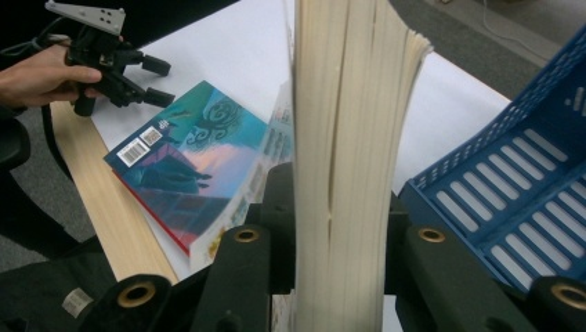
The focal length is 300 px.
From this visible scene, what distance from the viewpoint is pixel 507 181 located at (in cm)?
37.2

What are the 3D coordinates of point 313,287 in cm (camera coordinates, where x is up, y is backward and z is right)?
(-2.8, -7.0, 0.5)

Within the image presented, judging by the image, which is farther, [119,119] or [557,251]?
[119,119]

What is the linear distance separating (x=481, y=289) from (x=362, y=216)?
2.6 cm

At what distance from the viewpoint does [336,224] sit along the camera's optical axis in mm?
68

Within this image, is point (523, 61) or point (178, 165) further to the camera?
point (523, 61)

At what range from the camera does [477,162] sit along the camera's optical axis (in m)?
0.385

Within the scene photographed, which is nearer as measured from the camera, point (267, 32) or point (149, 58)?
point (149, 58)

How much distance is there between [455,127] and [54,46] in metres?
0.547

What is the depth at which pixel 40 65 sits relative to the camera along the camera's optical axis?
1.224 feet

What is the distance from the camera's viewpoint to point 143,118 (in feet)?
1.501

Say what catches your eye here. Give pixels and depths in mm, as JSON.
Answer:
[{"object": "blue rack", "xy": [510, 180], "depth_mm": 373}]

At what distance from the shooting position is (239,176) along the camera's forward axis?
0.347 metres

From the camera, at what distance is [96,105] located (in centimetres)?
47.4

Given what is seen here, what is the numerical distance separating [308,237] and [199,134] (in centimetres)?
33.7

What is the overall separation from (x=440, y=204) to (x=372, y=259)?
1.093ft

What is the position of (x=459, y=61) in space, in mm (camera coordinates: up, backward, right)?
(471, -1343, 752)

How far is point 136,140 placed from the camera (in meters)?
0.382
